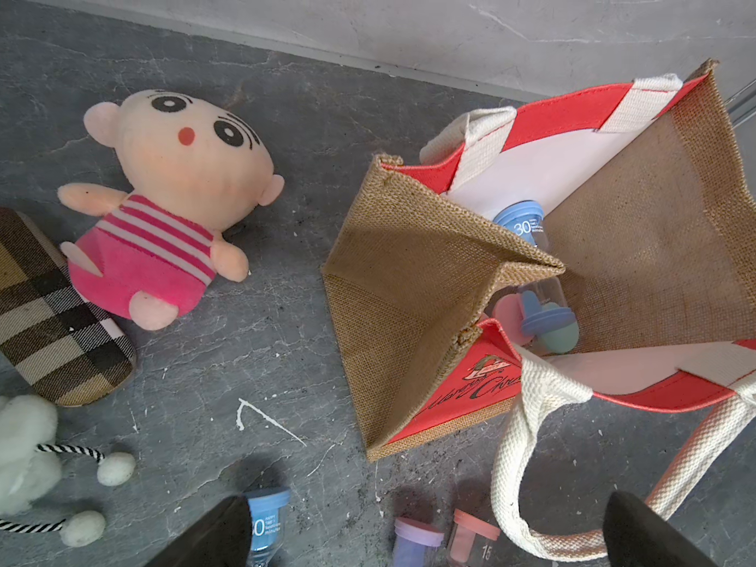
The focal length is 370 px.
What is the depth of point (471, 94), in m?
0.51
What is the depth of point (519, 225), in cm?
30.1
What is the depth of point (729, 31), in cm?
51.6
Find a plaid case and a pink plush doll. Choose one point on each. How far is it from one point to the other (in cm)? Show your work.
Plaid case: at (29, 305), depth ≈ 26.3 cm
Pink plush doll: at (172, 209), depth ≈ 28.1 cm
Difference across the image ≈ 11.4 cm
Depth difference = 28.1 − 26.3 = 1.8 cm
Straight-line distance = √(difference across the image² + depth difference²) = √(11.4² + 1.8²) = 11.5 cm
